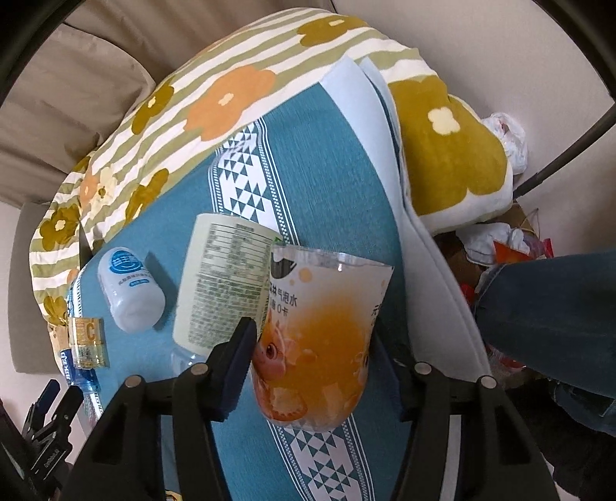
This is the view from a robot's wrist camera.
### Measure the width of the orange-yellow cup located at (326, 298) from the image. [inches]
2

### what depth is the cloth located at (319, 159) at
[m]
0.18

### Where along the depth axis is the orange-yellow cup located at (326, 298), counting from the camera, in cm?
8

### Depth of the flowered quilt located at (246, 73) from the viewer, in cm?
50

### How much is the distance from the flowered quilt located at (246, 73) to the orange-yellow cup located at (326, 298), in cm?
72

